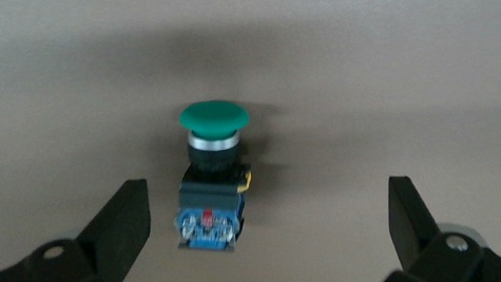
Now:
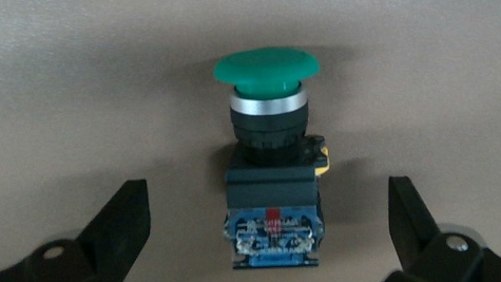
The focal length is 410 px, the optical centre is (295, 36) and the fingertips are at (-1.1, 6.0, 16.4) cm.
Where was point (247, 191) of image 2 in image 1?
[192, 197]
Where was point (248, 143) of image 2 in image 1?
[196, 166]
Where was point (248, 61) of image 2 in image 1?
[201, 112]
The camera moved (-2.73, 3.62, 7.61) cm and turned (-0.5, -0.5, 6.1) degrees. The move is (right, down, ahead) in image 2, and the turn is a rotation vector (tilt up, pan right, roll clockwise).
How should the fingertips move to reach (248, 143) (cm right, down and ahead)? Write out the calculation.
In image 1: (196, 166)
Lens distortion: small
Corrected for the turn = (196, 166) rotated by (0.5, 0.5, -6.1) degrees = (214, 171)
Parallax in x = 214 - 248 = -34 px
Pixels from centre = 214 - 295 = -81 px
Depth = (focal length * move right - pixels from centre * move ahead) / parallax = (410 * (-2.73) - (-81) * 7.61) / (-34) = (-1119.3 - (-616.41)) / (-34) = -502.89 / (-34) = 14.8 cm
Right of the camera = (x - centre x) * depth / focal length = (248 - 295) * 14.8 / 410 = -1.7 cm
Down from the camera = (y - centre y) * depth / focal length = (143 - 36) * 14.8 / 410 = 3.9 cm
Offset = (right, down, depth) - fingertips = (-1.7, 3.9, 14.8) - (-1.1, 6.0, 16.4) = (-0.6, -2.1, -1.6) cm
Between the fingers? no
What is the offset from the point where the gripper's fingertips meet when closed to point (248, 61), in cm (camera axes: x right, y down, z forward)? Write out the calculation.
In image 1: (201, 112)
Lens distortion: small
Corrected for the turn = (201, 112) rotated by (0.5, 0.5, -6.1) degrees = (213, 118)
Parallax in y = 118 - 61 = 57 px
Pixels from centre = 118 - 36 = 82 px
Depth = (focal length * move down - pixels from centre * move ahead) / parallax = (410 * 3.62 - 82 * 7.61) / 57 = (1484.2 - 624.02) / 57 = 860.18 / 57 = 15.1 cm
Right of the camera = (x - centre x) * depth / focal length = (248 - 295) * 15.1 / 410 = -1.7 cm
Down from the camera = (y - centre y) * depth / focal length = (61 - 36) * 15.1 / 410 = 0.9 cm
Offset = (right, down, depth) - fingertips = (-1.7, 0.9, 15.1) - (-1.1, 6.0, 16.4) = (-0.6, -5.1, -1.3) cm
Between the fingers? no
